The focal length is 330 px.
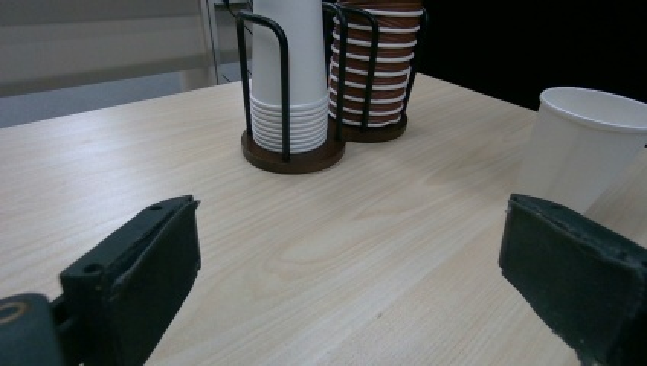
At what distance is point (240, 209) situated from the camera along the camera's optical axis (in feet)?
0.86

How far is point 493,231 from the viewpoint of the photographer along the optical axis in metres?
0.26

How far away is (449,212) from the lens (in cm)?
27.3

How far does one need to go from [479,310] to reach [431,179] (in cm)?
13.9

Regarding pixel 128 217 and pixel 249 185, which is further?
pixel 249 185

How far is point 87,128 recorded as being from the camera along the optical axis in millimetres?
356

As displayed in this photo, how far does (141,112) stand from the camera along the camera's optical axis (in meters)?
0.40

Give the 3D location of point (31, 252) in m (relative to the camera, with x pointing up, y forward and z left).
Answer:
(-0.045, 0.216, 0.192)

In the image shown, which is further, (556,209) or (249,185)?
(249,185)

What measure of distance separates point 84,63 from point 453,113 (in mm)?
1436

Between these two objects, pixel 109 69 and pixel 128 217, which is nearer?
pixel 128 217

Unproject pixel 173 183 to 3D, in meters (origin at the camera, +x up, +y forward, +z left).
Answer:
(0.000, 0.284, 0.129)

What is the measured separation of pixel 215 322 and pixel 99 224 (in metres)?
0.13

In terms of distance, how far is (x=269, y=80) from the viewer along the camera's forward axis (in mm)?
277

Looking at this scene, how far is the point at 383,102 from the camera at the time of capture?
0.34 metres

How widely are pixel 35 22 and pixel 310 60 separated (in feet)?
4.56

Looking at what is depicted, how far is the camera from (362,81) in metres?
0.33

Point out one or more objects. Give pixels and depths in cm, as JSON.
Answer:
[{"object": "white cup", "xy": [585, 153], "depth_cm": 22.5}]
